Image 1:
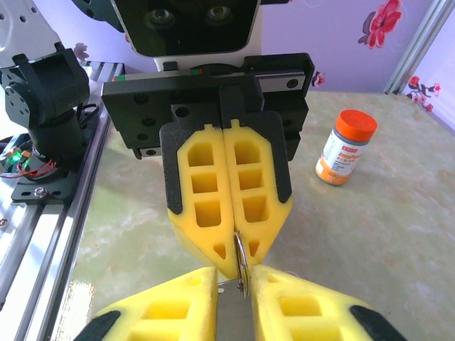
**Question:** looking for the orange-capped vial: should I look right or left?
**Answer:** right

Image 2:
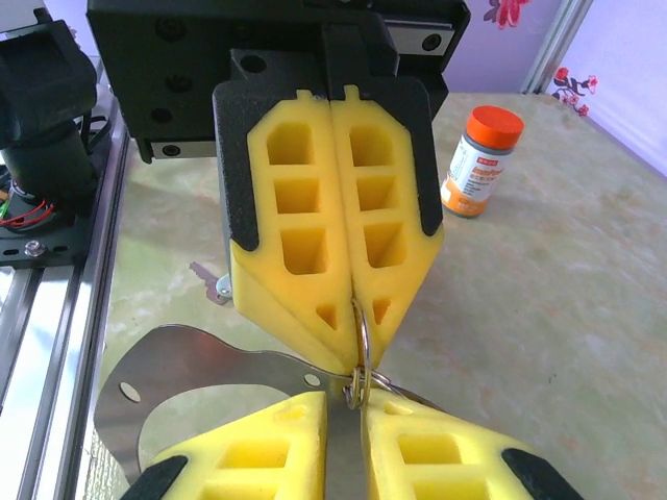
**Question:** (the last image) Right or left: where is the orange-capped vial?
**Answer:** right

